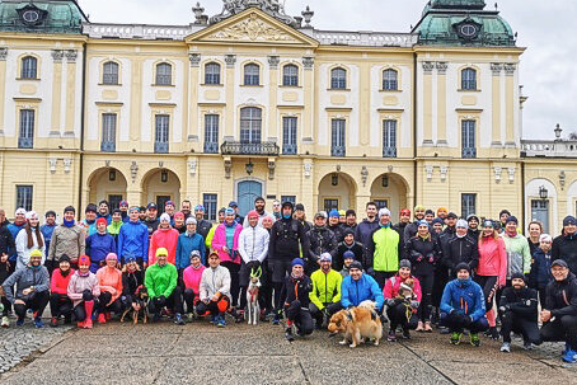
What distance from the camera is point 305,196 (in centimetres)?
3098

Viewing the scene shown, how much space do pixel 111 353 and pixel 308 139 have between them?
2518cm

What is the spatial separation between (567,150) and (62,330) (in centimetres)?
3168

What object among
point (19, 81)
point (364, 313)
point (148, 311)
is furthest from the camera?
point (19, 81)

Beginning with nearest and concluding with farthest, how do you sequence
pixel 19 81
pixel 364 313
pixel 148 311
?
pixel 364 313, pixel 148 311, pixel 19 81

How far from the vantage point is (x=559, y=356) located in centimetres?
738

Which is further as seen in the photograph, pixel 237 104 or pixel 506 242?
pixel 237 104

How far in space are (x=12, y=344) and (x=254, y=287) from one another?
3451mm

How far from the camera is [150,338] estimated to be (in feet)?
24.9

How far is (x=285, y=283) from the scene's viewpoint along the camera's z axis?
8787 millimetres

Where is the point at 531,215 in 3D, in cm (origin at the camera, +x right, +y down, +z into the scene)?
(1359, 127, 3259)

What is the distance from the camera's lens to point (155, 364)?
20.4 ft

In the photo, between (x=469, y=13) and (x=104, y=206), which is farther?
(x=469, y=13)

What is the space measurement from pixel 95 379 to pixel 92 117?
89.1 ft

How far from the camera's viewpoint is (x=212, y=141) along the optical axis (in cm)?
3093

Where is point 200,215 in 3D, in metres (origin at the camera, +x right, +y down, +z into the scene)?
(-1.59, 0.41, 10.19)

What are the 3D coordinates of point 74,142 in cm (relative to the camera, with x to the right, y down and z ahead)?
(-1144, -265, 3001)

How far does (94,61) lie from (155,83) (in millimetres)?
3513

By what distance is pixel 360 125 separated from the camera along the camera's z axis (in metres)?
31.9

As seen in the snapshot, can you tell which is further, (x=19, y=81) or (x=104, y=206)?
(x=19, y=81)

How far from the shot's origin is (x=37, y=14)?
99.9ft

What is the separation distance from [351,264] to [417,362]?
68.2 inches

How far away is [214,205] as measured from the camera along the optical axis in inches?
1217
